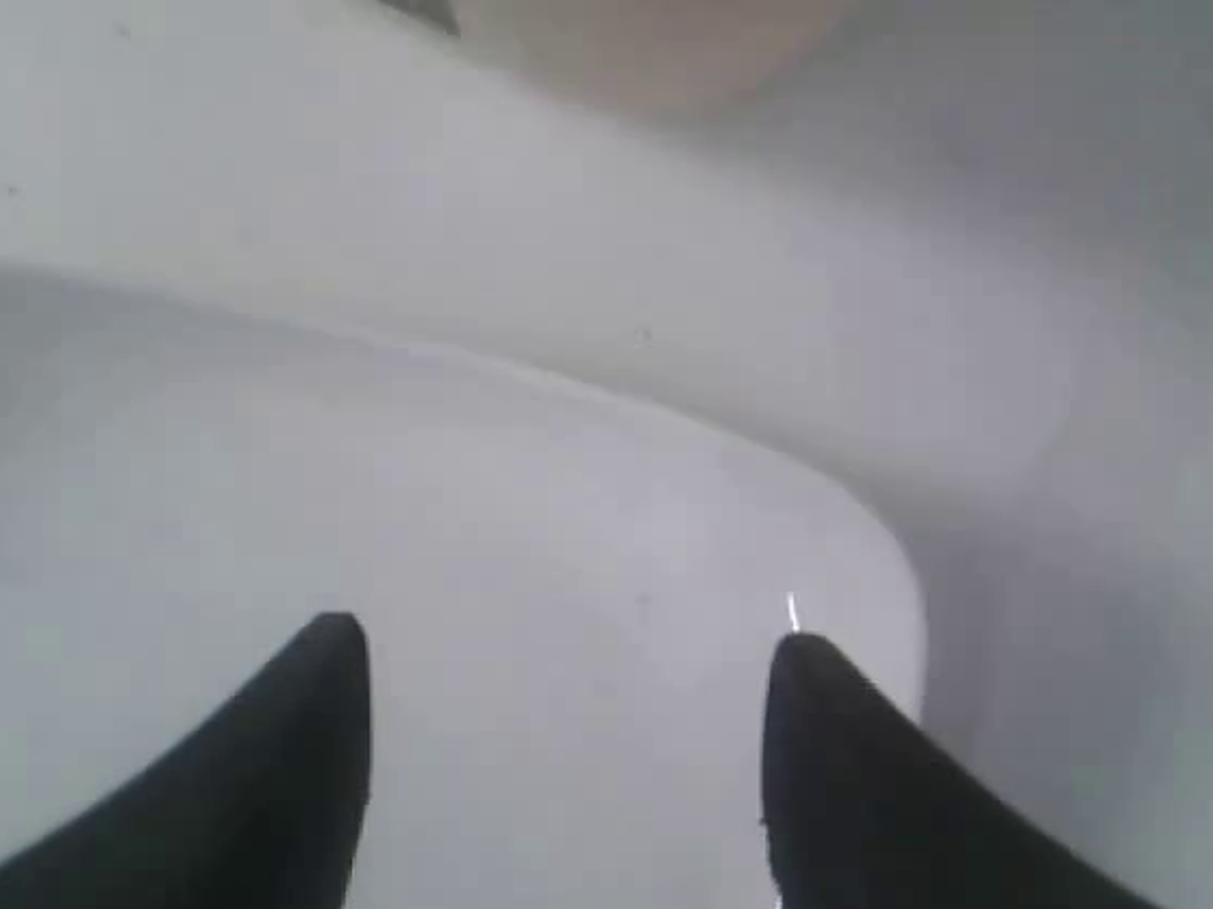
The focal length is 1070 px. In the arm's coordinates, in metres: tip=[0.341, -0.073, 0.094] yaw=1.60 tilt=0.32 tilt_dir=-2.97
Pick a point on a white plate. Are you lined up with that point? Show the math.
White plate: pixel (140, 483)
Where the gripper would land: (590, 615)
Offset right in the image ≈ -0.093 m
Offset up in the image ≈ 0.026 m
Image right, in the arm's axes = (cos(yaw), sin(yaw)) = (cos(1.60), sin(1.60)) = (-0.029, 1.000)
Image up, in the arm's axes = (-sin(yaw), cos(yaw)) = (-1.000, -0.029)
Move = offset right · image right + offset up · image up = -0.093 · (-0.029, 1.000) + 0.026 · (-1.000, -0.029) = (-0.023, -0.094) m
Goal = tip + move = (0.341, -0.073) + (-0.023, -0.094) = (0.318, -0.167) m
Distance to move = √((-0.023)² + (-0.094)²) = 0.097 m
Lined up (within 0.02 m)? 0.097 ≥ 0.02, so no
